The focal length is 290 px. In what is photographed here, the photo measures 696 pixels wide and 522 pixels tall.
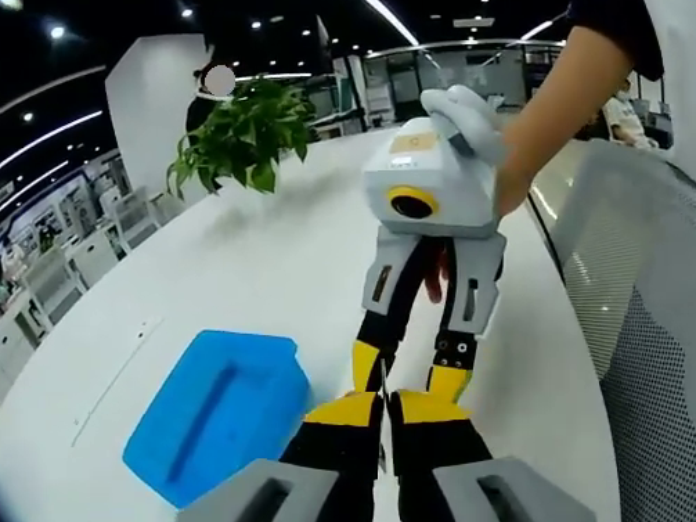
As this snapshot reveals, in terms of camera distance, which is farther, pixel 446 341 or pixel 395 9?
pixel 395 9

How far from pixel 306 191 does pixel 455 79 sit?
5.469 metres

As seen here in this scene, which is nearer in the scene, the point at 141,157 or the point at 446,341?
the point at 446,341

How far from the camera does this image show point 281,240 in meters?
0.549

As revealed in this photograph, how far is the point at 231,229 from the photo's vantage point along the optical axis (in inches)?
27.46

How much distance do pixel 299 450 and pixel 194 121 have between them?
180.3 centimetres

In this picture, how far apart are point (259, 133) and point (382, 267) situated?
0.515 meters

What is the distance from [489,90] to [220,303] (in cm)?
611.3

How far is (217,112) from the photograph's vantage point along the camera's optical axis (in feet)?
2.034

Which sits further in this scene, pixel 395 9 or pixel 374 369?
pixel 395 9

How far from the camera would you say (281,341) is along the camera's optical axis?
234 millimetres

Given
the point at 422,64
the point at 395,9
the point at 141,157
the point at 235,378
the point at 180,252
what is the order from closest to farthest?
the point at 235,378, the point at 180,252, the point at 141,157, the point at 395,9, the point at 422,64

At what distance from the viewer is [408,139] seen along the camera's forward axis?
0.144m

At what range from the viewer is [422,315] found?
11.44 inches

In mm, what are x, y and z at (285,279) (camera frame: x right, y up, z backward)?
(-91, -26, -421)

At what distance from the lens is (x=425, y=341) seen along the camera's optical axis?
0.261 m

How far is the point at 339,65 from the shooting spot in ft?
6.191

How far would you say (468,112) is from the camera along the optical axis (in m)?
0.124

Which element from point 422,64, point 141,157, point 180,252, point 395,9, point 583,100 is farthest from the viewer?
point 422,64

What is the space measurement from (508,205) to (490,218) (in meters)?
0.064

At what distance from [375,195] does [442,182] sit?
0.039 metres

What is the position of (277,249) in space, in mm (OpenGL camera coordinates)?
(-128, 20, -517)

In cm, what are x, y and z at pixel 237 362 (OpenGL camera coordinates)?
(-11.8, -10.4, -27.7)
